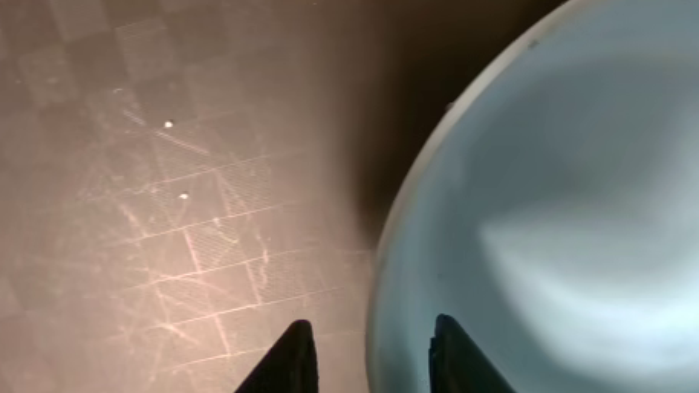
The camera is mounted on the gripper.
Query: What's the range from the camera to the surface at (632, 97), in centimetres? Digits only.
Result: 10.4
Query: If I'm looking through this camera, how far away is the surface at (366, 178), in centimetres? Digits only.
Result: 12.1
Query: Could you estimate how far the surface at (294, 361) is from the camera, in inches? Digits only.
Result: 3.2
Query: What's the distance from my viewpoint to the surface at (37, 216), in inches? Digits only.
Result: 5.0
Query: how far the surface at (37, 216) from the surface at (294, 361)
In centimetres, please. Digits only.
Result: 8.7
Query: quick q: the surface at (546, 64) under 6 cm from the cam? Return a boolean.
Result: False
